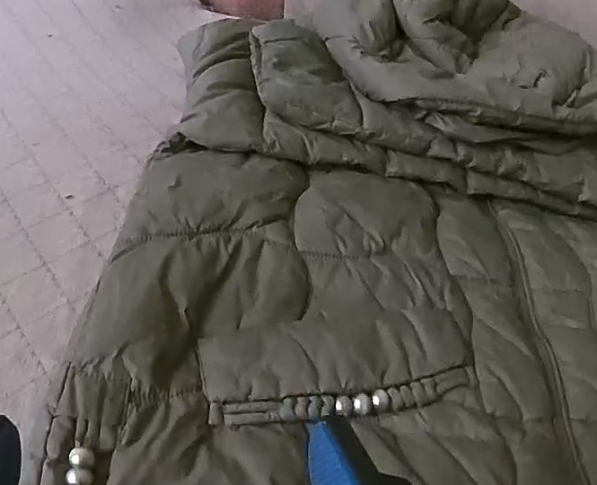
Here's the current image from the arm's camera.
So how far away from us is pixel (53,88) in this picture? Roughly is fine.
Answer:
458 millimetres
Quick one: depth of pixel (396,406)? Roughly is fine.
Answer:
255 millimetres
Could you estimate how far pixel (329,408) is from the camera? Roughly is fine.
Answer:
251 millimetres
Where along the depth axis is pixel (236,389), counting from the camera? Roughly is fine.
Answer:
248 millimetres
